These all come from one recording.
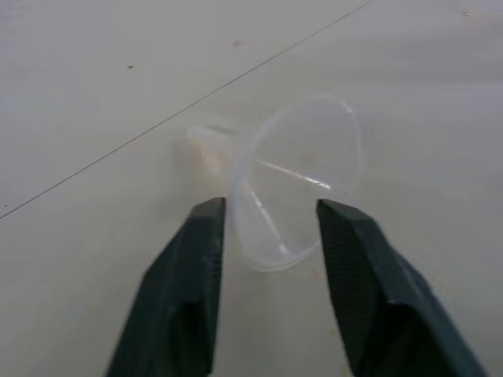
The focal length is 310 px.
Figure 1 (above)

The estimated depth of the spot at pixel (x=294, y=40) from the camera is 23.6 cm.
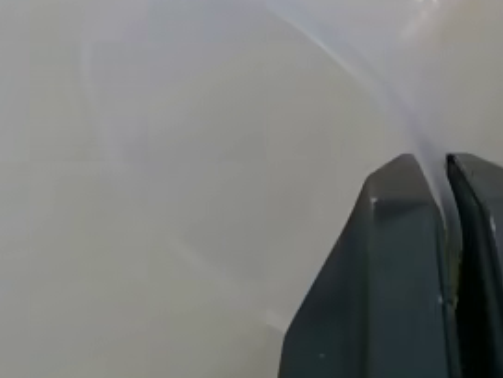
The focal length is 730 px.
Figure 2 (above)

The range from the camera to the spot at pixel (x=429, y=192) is 7.7 cm.
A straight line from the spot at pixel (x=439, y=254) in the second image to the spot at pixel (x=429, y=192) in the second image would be 1.1 cm long.
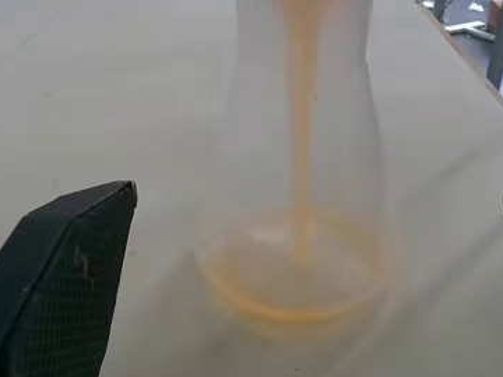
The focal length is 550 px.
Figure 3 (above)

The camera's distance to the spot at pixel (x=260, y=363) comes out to 19.4 cm.
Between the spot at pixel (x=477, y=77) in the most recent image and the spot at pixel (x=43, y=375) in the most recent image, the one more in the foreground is the spot at pixel (x=43, y=375) in the most recent image.
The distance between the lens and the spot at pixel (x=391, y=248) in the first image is 7.0 cm.
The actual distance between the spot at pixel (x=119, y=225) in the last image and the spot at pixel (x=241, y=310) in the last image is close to 12.9 cm.
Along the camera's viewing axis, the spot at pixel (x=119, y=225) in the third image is 9.5 cm out.
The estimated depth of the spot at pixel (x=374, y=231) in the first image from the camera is 7.3 cm.
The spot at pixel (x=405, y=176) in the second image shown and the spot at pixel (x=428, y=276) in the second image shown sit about 1.7 cm from each other.
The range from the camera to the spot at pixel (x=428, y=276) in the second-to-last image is 6.6 cm.
